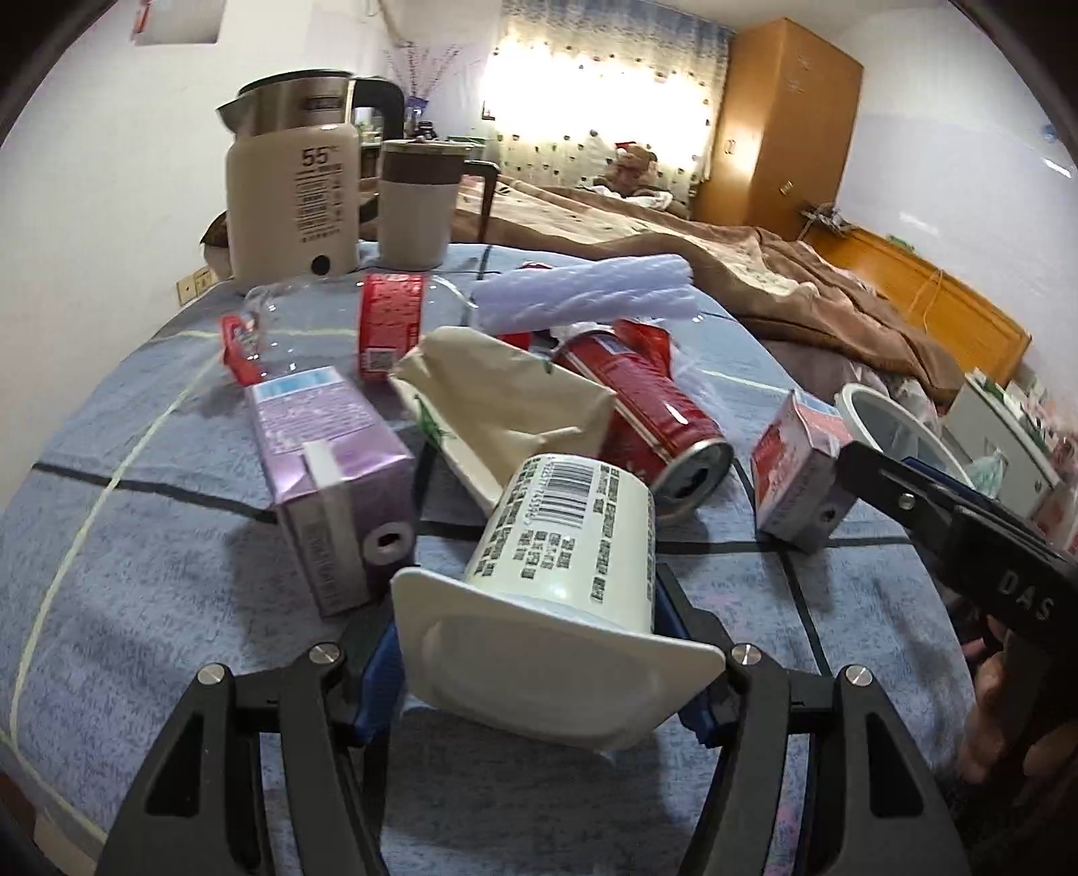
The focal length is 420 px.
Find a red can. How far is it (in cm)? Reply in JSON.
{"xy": [660, 436], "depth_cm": 14.4}
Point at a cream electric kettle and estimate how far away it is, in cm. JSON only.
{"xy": [294, 156], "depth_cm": 22.9}
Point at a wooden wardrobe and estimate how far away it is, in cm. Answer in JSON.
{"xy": [776, 153], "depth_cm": 138.2}
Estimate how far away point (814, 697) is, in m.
0.060
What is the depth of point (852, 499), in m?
0.141
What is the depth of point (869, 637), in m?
0.131
